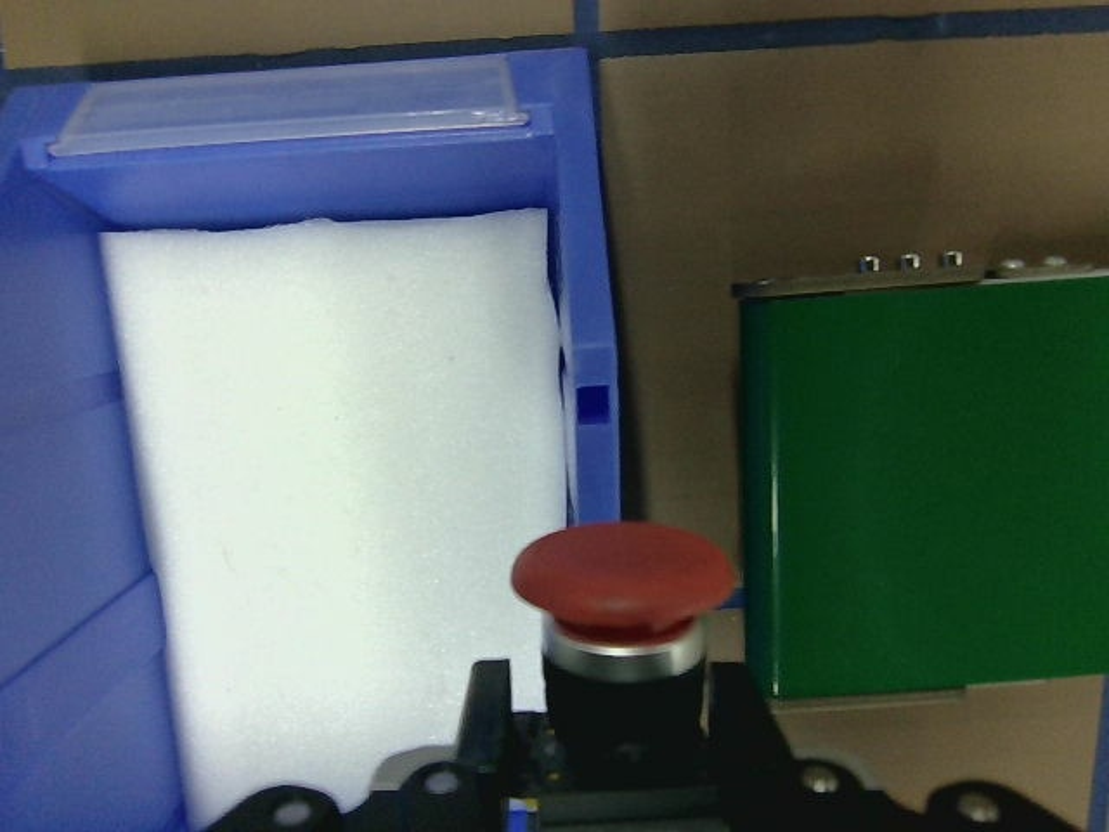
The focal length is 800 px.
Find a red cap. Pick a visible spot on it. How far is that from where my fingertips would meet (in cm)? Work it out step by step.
Where the fingertips would meet: pixel (621, 707), depth ≈ 16.0 cm
Red cap: pixel (614, 581), depth ≈ 14.0 cm
Forward = object depth − fingertip depth = 14.0 − 16.0 = -2.0 cm
Right of the fingertips ≈ -0.3 cm
Down from the fingertips ≈ -2.9 cm
Straight-line distance = √(forward² + right² + down²) = √((-2.0)² + (-0.3)² + (-2.9)²) = 3.5 cm
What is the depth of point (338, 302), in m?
0.309
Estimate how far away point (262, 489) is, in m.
0.322
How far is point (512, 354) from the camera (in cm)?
31.3
